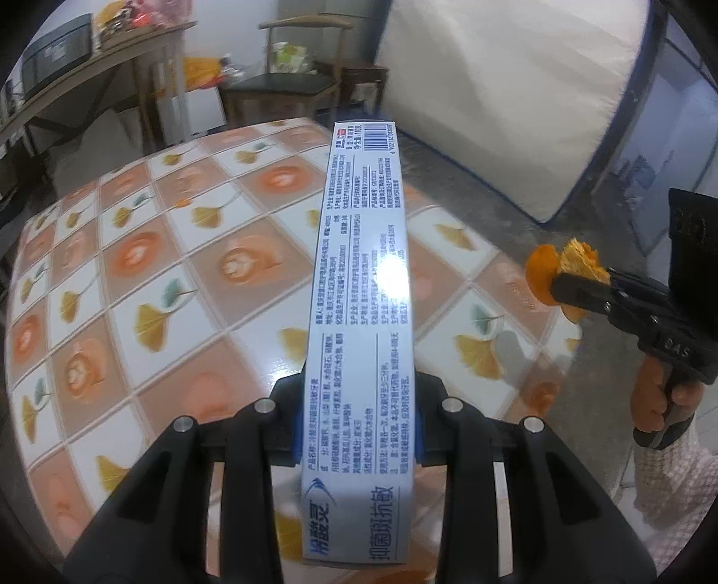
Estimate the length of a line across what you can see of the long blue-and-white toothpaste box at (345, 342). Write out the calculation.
Physical size ≈ 3.4 cm
Opposite edges: (307, 341), (413, 345)
Size in pixels = √((413 − 307)² + (345 − 341)²) = 106 px
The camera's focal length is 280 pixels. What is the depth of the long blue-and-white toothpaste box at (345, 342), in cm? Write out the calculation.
Distance from the camera = focal length × physical size ÷ size in pixels = 280 × 3.4 ÷ 106 = 9.0 cm
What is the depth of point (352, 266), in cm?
9.9
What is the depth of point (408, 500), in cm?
6.4
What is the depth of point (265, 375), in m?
0.189
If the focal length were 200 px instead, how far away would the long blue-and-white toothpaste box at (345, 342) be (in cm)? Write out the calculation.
Distance from the camera = focal length × physical size ÷ size in pixels = 200 × 3.4 ÷ 106 = 6.4 cm
